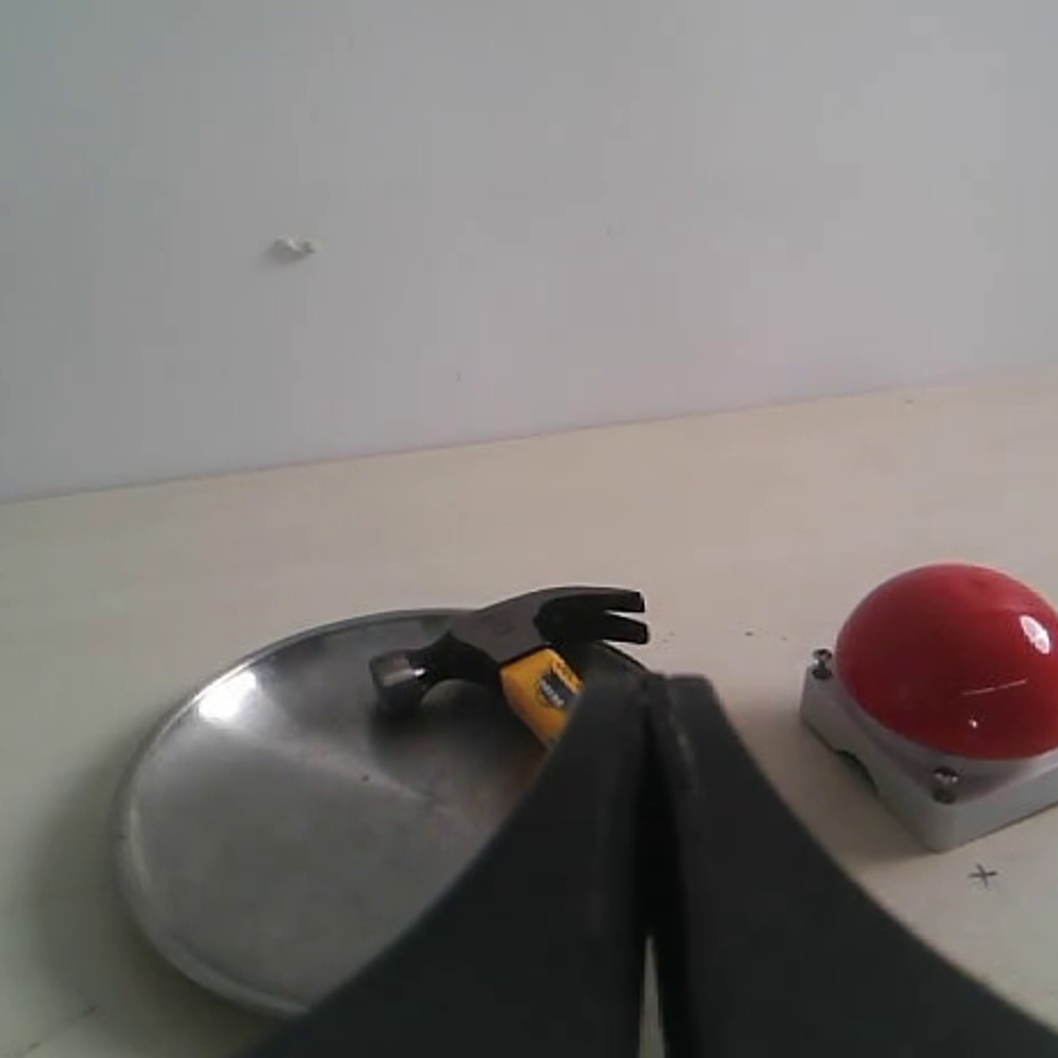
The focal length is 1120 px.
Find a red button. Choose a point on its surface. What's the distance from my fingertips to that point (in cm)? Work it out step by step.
Where the fingertips would meet: pixel (651, 758), depth ≈ 12.0 cm
Red button: pixel (956, 656), depth ≈ 38.8 cm
Ahead = object depth − fingertip depth = 38.8 − 12.0 = 26.8 cm
Right of the fingertips ≈ 10.9 cm
Down from the fingertips ≈ 3.6 cm
Distance = √(ahead² + right² + down²) = √(26.8² + 10.9² + 3.6²) = 29.2 cm
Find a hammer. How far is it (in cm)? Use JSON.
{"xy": [499, 645], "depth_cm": 44.1}
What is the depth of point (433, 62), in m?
0.559
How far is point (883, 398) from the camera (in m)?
0.778
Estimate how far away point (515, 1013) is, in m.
0.061
